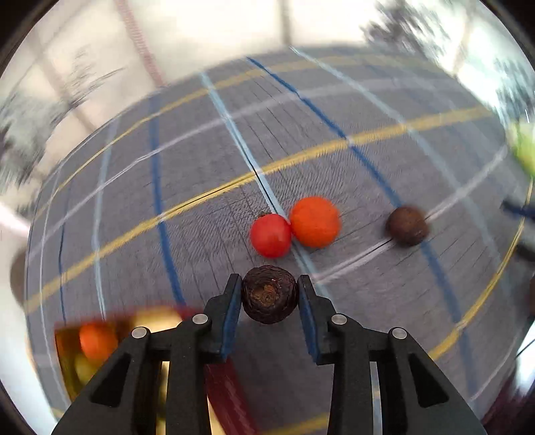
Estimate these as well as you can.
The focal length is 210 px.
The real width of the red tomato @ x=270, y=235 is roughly 1.1 inches.
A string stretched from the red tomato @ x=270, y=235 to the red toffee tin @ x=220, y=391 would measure 4.8 inches.
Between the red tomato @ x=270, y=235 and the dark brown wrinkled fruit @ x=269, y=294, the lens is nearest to the dark brown wrinkled fruit.
